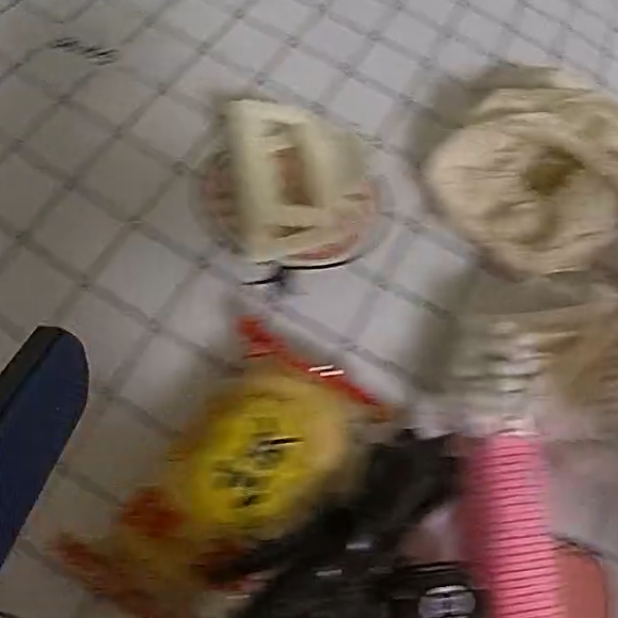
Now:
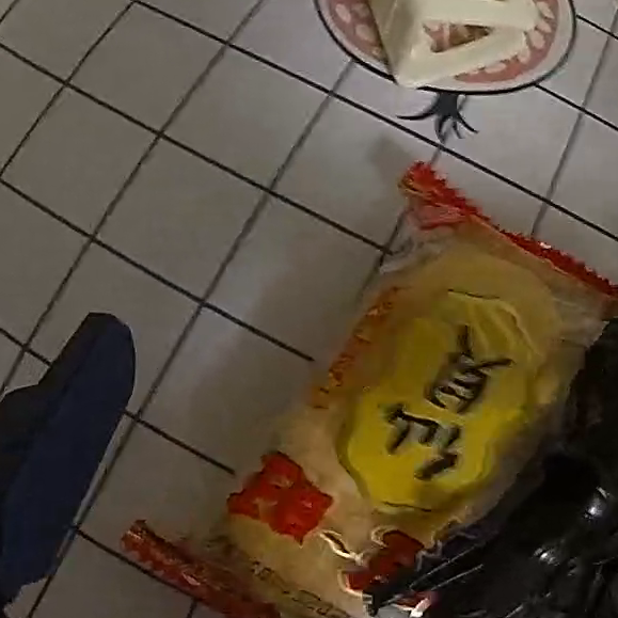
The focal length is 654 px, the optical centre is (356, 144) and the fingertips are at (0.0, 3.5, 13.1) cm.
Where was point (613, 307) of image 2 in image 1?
[379, 418]
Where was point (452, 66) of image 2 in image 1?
[283, 250]
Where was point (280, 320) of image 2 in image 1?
[156, 408]
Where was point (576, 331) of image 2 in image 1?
[352, 430]
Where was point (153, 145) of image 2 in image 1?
[77, 290]
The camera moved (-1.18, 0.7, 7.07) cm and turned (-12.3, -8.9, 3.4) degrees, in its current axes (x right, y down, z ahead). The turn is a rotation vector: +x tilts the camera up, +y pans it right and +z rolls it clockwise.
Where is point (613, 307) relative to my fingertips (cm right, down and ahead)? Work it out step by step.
Same point in image 1: (379, 418)
Lens distortion: too large to triangulate
Depth by eye ~ 12.0 cm
Right of the camera ~ 5.1 cm
Down from the camera ~ 3.3 cm
From the fingertips = (right, down, depth) - fingertips = (5.1, 3.3, 12.0) - (0.0, 3.5, 13.1) = (5.1, -0.2, -1.1) cm
Is that point where the fingertips would close? no
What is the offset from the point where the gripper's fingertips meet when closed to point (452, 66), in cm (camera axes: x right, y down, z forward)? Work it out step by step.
Same point in image 1: (283, 250)
Lens distortion: small
Without the rotation = (283, 250) rotated by (12.3, 8.9, -3.4) degrees = (388, 109)
Disparity in x = 388 - 452 = -64 px
Pixels from centre = 388 - 356 = 32 px
Depth = (focal length * move right - pixels from centre * move ahead) / disparity = (654 * (-1.18) - 32 * 7.07) / (-64) = (-771.72 - 226.24) / (-64) = -997.96 / (-64) = 15.6 cm
Right of the camera = (x - centre x) * depth / focal length = (452 - 356) * 15.6 / 654 = 2.3 cm
Down from the camera = (y - centre y) * depth / focal length = (66 - 144) * 15.6 / 654 = -1.9 cm
From the fingertips = (right, down, depth) - fingertips = (2.3, -1.9, 15.6) - (0.0, 3.5, 13.1) = (2.3, -5.4, 2.5) cm
Is that point where the fingertips would close? no
